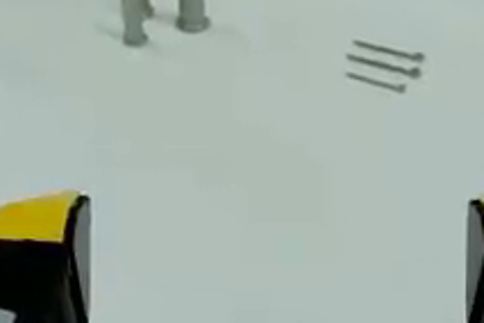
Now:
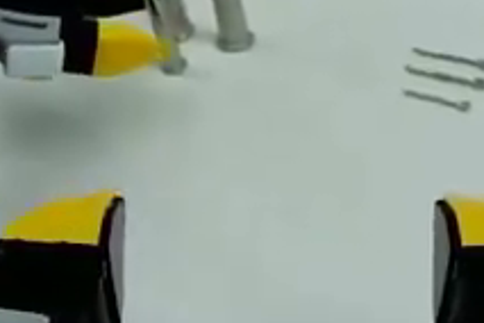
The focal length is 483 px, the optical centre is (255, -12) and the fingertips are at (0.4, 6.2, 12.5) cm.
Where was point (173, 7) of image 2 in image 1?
out of view
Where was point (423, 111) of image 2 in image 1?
[362, 92]
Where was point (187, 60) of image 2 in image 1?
[148, 35]
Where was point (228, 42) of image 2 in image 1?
[186, 23]
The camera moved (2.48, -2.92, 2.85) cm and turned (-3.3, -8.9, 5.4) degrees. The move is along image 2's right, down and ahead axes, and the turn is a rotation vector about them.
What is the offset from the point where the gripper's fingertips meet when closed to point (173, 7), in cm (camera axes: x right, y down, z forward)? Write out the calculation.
Same point in image 1: out of view, so can't triangulate
Estimated depth ≈ 34.2 cm
Right of the camera = (x − centre x) × depth / focal length = (173 − 255) × 34.2 / 483 = -5.8 cm
Down from the camera = (y − centre y) × depth / focal length = (7 − (-12)) × 34.2 / 483 = 1.3 cm
Offset = (right, down, depth) − fingertips = (-5.8, 1.3, 34.2) − (0.4, 6.2, 12.5) = (-6.2, -4.9, 21.7) cm
Is that point where the fingertips would close? no
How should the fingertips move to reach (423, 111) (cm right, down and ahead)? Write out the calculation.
Same point in image 1: (362, 92)
Lens distortion: too large to triangulate
Estimated depth ≈ 25.3 cm
Right of the camera ≈ 9.4 cm
Down from the camera ≈ 6.9 cm
Offset = (right, down, depth) − fingertips = (9.4, 6.9, 25.3) − (0.4, 6.2, 12.5) = (9.0, 0.7, 12.8) cm
Is that point where the fingertips would close? no
